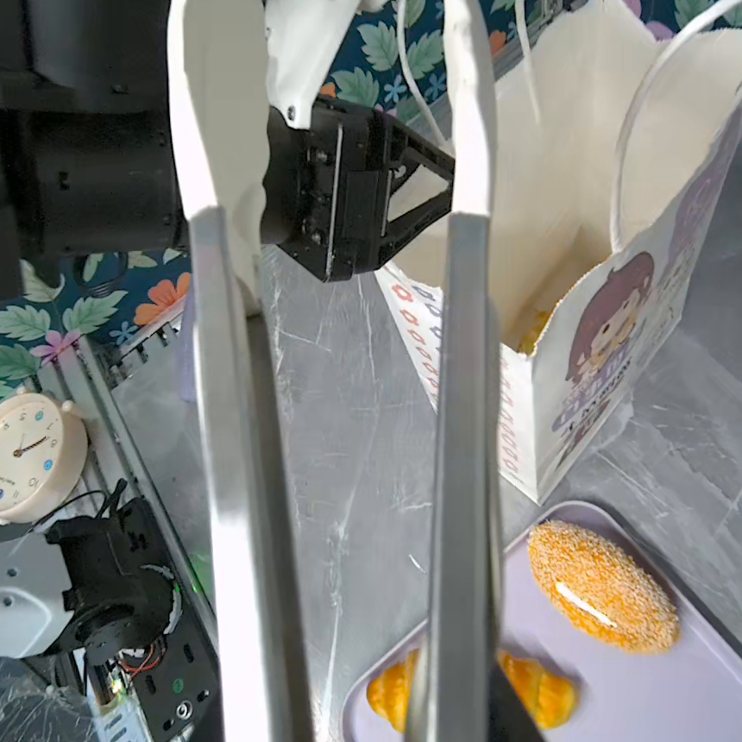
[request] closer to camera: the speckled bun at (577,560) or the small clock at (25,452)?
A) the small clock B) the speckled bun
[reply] B) the speckled bun
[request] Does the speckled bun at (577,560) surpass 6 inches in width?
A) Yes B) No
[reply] B) No
